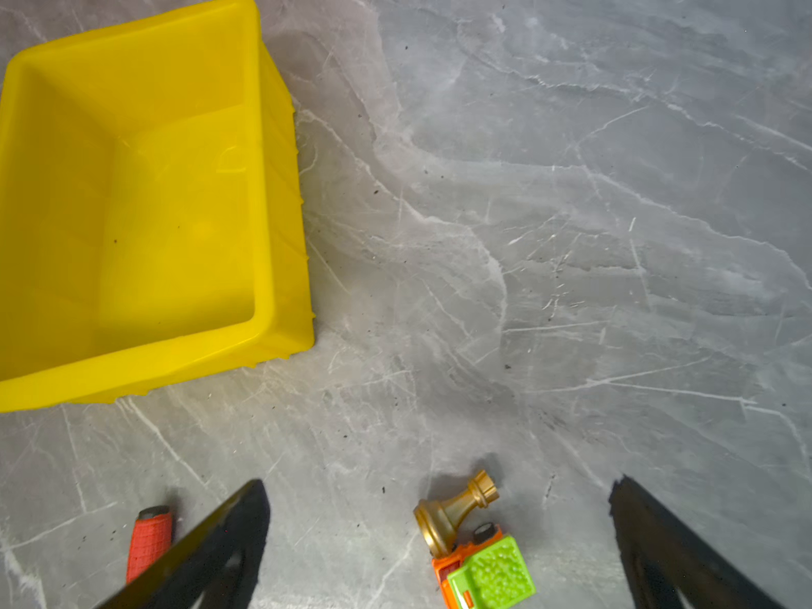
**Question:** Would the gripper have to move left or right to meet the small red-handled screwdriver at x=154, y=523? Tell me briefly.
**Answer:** Should be left.

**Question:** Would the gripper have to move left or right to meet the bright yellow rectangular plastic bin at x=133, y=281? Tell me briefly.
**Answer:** Should be left.

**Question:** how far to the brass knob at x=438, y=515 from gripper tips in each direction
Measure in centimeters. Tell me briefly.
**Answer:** About 0 centimetres left, 9 centimetres down and 5 centimetres forward.

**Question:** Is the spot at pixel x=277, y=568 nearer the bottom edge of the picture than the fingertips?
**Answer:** Yes.

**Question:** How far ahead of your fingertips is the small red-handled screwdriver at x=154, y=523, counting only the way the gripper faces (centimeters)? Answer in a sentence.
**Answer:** The small red-handled screwdriver at x=154, y=523 is 7 centimetres ahead.

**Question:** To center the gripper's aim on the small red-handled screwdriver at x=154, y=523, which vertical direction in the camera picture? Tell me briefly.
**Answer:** In the picture, down.

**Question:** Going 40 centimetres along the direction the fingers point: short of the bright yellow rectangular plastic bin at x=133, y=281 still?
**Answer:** No.

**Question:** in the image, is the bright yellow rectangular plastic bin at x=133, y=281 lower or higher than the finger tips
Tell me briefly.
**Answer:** The bright yellow rectangular plastic bin at x=133, y=281 is higher in the image.

